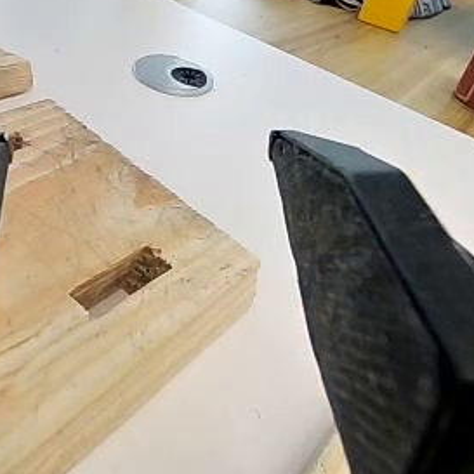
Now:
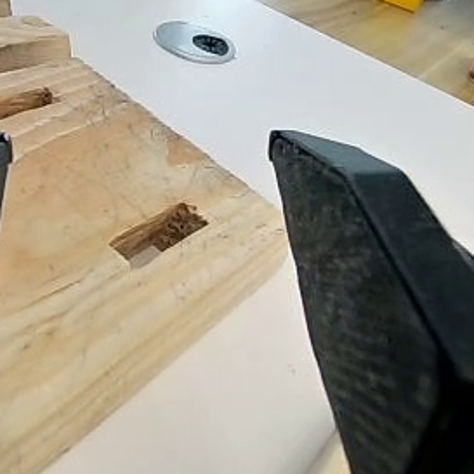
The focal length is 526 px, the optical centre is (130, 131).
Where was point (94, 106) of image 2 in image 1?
[64, 149]
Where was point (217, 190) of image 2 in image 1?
[183, 231]
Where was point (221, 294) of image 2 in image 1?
[184, 340]
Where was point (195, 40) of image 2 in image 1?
[173, 73]
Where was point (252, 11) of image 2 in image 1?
[233, 40]
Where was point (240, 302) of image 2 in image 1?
[207, 346]
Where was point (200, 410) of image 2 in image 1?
[162, 463]
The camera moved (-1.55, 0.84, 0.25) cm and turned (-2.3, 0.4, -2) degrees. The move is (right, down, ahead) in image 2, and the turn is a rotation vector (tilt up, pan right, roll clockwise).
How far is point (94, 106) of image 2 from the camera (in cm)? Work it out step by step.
In image 1: (64, 149)
Lens distortion: small
Without the rotation = (64, 149) rotated by (2.3, -0.4, 2) degrees = (60, 126)
Parallax in x = 60 − 94 = -34 px
Pixels from centre = 60 − 130 = -70 px
Depth = (focal length × move right − pixels from centre × move ahead) / parallax = (526 × (-1.55) − (-70) × 0.25) / (-34) = (-815.3 − (-17.5)) / (-34) = -797.8 / (-34) = 23.5 cm
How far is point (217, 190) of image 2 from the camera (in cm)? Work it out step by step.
In image 1: (183, 231)
Lens distortion: small
Without the rotation = (183, 231) rotated by (2.3, -0.4, 2) degrees = (176, 211)
Parallax in x = 176 − 217 = -41 px
Pixels from centre = 176 − 130 = 46 px
Depth = (focal length × move right − pixels from centre × move ahead) / parallax = (526 × (-1.55) − 46 × 0.25) / (-41) = (-815.3 − 11.5) / (-41) = -826.8 / (-41) = 20.2 cm
